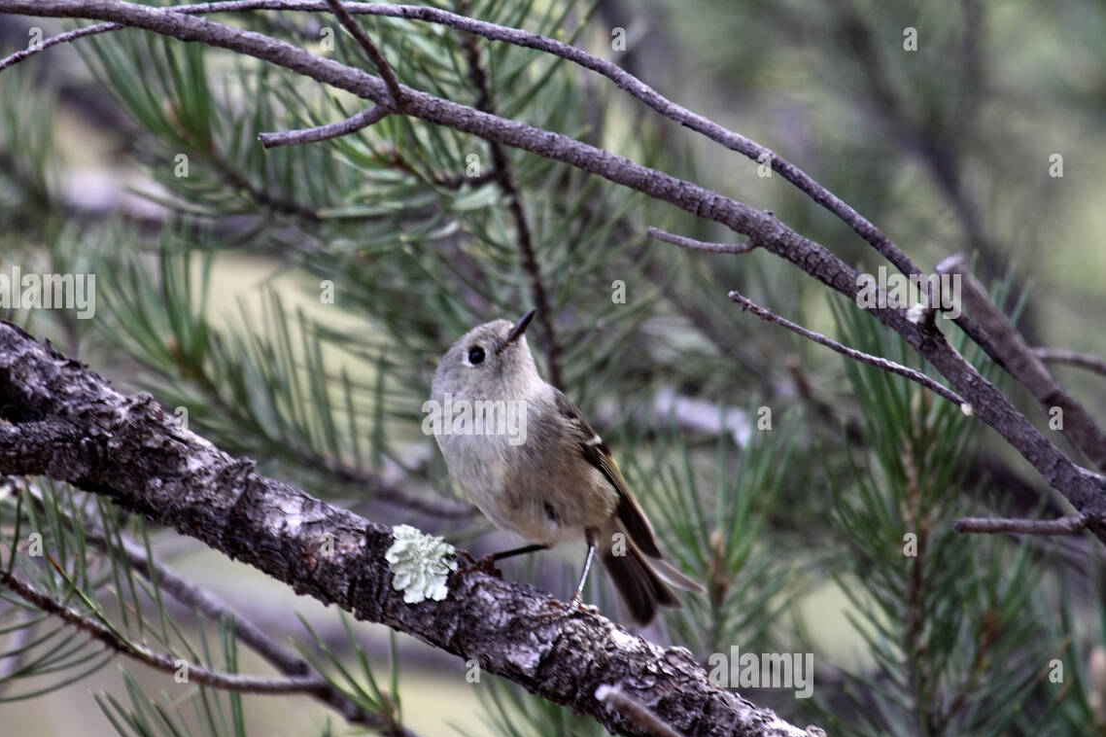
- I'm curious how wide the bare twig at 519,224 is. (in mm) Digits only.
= 5
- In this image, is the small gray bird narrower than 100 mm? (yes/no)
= Yes.
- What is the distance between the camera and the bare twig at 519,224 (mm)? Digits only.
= 463
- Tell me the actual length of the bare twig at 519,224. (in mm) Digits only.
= 108
